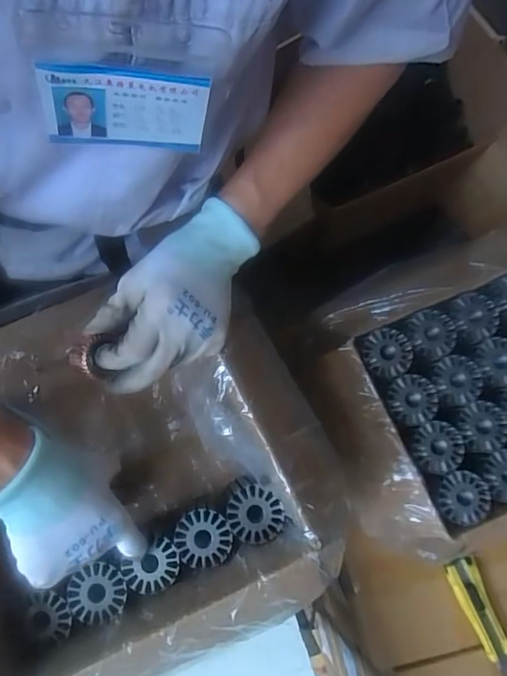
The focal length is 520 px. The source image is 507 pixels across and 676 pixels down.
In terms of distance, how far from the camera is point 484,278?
59.3cm

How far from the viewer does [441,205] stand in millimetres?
1210

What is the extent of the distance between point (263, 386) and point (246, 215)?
5.64 inches

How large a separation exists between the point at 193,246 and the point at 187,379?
5.14 inches

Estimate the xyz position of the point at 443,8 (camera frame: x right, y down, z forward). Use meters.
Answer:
(0.117, -0.206, 0.340)

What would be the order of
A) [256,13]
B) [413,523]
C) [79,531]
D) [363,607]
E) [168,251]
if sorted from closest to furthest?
[256,13]
[79,531]
[168,251]
[413,523]
[363,607]

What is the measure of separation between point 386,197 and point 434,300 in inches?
26.64

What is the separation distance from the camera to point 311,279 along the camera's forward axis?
3.827 feet

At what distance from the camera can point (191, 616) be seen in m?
0.381

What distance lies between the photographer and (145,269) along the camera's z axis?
395 millimetres

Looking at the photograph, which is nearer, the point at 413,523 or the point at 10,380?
the point at 10,380

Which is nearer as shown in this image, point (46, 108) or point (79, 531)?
point (46, 108)

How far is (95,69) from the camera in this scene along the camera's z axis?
25.1 cm

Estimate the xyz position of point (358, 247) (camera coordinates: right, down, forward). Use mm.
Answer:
(224, -198, 1167)

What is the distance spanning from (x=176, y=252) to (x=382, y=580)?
50.7 centimetres

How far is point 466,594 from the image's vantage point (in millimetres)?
670

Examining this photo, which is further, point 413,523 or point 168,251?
point 413,523

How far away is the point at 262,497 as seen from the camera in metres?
0.481

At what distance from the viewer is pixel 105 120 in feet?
0.919

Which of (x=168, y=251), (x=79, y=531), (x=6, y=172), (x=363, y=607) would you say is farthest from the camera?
(x=363, y=607)

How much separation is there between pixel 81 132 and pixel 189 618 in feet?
1.125

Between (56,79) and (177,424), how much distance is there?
369 mm

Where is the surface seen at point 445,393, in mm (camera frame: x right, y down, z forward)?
(195, 58, 558)
